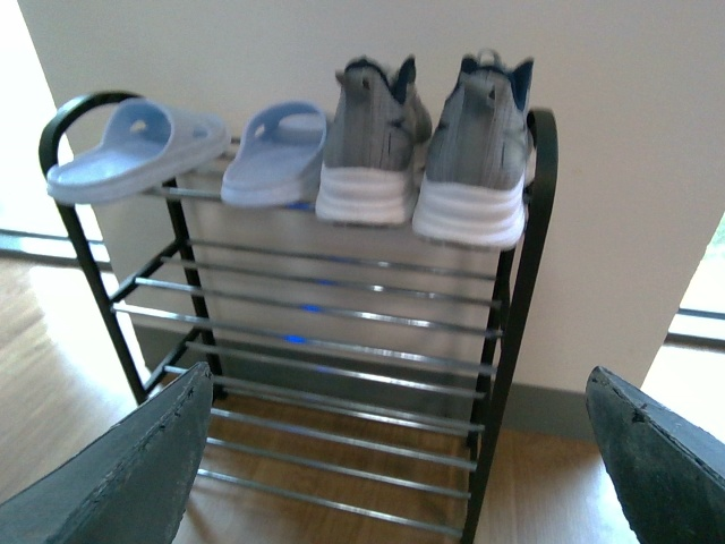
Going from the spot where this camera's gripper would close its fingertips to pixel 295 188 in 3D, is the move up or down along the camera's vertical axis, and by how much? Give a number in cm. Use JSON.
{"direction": "up", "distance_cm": 9.5}

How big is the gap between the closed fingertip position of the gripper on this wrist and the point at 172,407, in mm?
46

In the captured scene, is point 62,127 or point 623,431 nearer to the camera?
point 623,431

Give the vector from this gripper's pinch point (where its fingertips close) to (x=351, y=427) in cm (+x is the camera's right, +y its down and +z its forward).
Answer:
(-2.6, 23.5, 66.9)

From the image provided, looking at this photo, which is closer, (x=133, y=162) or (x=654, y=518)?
(x=654, y=518)

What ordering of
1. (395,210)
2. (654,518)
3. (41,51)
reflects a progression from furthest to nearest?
(41,51), (395,210), (654,518)

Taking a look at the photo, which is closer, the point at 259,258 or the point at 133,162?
the point at 133,162

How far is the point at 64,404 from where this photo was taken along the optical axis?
2.735 feet

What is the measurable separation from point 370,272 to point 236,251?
0.650 feet

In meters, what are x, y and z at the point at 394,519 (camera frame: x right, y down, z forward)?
(0.045, 0.340, 0.629)

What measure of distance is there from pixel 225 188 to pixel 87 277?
23.3 centimetres

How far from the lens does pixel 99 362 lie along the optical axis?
3.025 feet

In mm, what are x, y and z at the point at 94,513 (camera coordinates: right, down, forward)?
(-37, 33, 62)

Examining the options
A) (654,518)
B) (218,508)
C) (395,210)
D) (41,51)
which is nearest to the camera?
(654,518)

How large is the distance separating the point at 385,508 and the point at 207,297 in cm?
42.2

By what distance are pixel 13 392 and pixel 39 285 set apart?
15.84 inches

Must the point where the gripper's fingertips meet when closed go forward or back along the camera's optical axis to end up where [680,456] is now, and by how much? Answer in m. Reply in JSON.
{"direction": "back", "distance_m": 0.028}

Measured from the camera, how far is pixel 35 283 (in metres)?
1.176

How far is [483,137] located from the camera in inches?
11.30

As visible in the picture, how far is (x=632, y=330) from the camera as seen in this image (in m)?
0.557

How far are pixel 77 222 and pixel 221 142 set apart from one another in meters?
0.187

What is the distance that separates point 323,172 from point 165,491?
288mm

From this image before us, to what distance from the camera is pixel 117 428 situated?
0.249ft

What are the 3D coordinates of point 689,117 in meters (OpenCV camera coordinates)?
(0.307, -0.150, 0.419)

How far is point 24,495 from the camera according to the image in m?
0.061

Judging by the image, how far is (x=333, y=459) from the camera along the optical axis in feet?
2.356

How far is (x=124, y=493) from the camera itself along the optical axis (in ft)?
0.222
